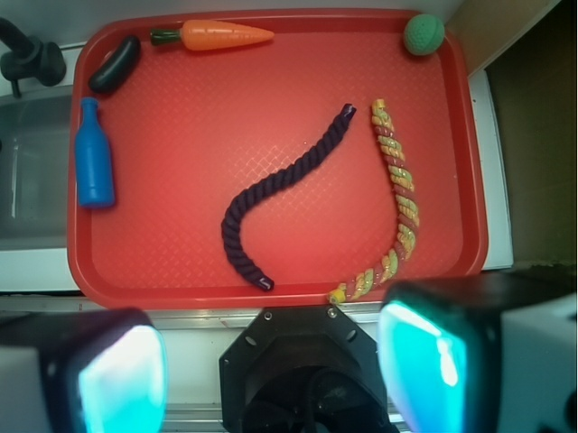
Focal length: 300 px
How wide does the dark green cucumber at pixel <116, 63> measure in metres? A rough figure will do. Just the number. 0.03
In this picture, how far from the camera is the blue bottle at pixel <93, 167> in metres? A rough figure will do. Just the number. 0.27
Estimate, in the real 3D scene, the distance from the green ball at pixel <424, 34> to the orange carrot at pixel <221, 36>. (in metres) A rough figure will do. Just the number. 0.21
Give me a length estimate for the dark green cucumber at pixel <116, 63>. (in metres) A rough figure will do. Just the number. 0.07
